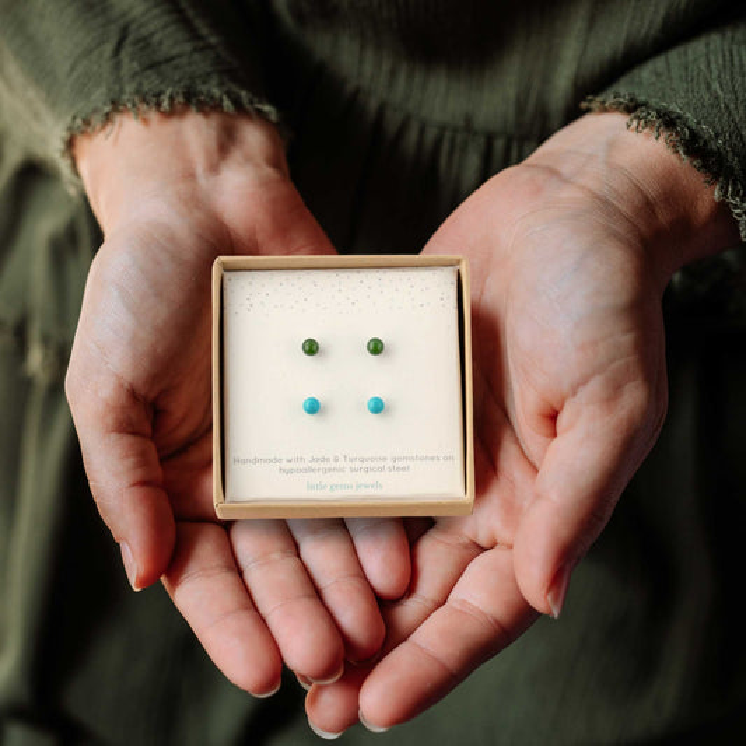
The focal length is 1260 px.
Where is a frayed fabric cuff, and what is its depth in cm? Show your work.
Location: (163, 107)
Edge pixels: (65, 135), (269, 104)
Apparent span = sqrt((269 - 65)^2 + (135 - 104)^2) = 206 px
Actual span: about 6.6 cm
Depth = focal length * actual span / apparent span = 1260 * 6.6 / 206 = 40.4 cm
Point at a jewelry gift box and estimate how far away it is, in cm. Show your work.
Location: (342, 386)
Edge pixels: (216, 261), (470, 510)
Apparent span = sqrt((470 - 216)^2 + (510 - 261)^2) = 356 px
Actual span: about 10.3 cm
Depth = focal length * actual span / apparent span = 1260 * 10.3 / 356 = 36.5 cm
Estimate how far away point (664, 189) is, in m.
0.38
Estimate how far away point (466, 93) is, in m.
0.42
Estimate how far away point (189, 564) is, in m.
0.35
